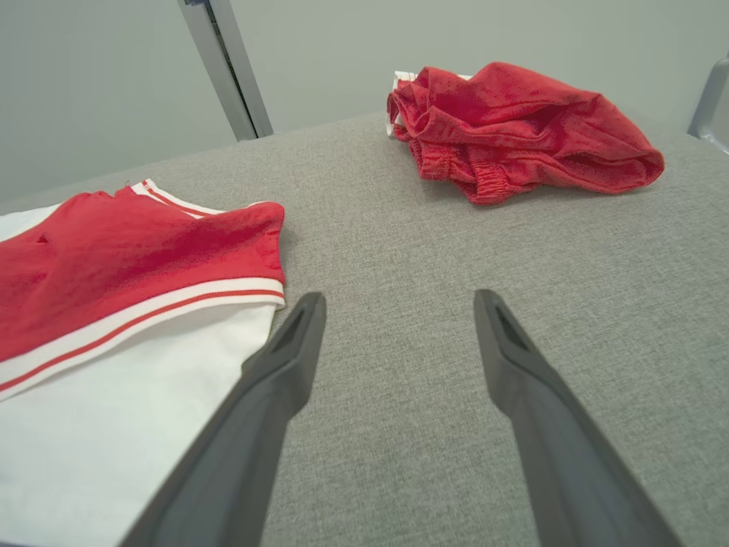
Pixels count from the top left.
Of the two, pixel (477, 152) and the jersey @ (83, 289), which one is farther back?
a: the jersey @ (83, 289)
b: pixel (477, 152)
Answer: b: pixel (477, 152)
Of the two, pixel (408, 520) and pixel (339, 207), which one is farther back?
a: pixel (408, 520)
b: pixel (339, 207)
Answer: b: pixel (339, 207)
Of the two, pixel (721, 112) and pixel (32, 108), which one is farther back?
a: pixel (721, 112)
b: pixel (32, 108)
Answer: a: pixel (721, 112)
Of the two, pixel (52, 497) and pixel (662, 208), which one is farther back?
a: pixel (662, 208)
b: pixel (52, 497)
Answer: a: pixel (662, 208)
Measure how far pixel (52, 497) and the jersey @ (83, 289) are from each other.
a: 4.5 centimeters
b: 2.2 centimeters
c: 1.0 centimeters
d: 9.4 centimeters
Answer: d: 9.4 centimeters
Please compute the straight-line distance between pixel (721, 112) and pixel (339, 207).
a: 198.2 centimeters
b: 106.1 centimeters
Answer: b: 106.1 centimeters
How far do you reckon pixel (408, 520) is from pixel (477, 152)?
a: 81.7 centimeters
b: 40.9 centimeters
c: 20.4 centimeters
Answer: c: 20.4 centimeters
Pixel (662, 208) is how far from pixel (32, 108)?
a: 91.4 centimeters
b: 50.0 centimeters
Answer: a: 91.4 centimeters
